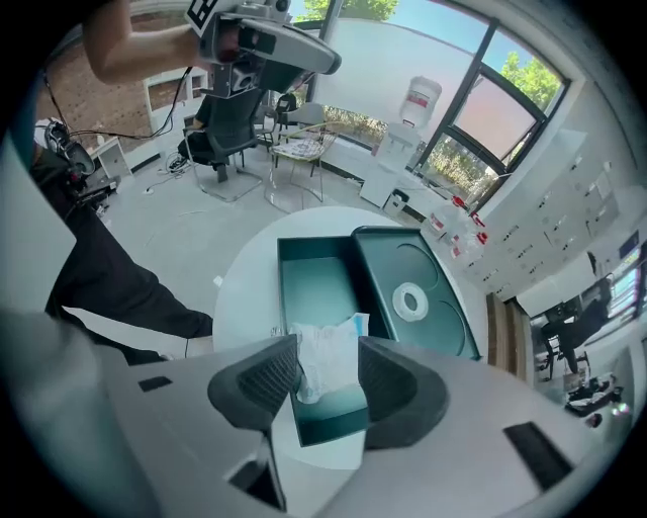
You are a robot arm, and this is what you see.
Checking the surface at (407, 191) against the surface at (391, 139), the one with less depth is the surface at (391, 139).
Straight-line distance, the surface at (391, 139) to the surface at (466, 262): 5.2 feet.
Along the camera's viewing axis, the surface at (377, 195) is 6.0 feet out.
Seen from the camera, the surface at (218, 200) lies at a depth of 4.7 feet.
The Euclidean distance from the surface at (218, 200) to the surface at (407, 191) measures 8.0 feet.
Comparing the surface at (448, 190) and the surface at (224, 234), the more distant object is the surface at (448, 190).
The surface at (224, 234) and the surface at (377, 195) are 5.9 feet apart.
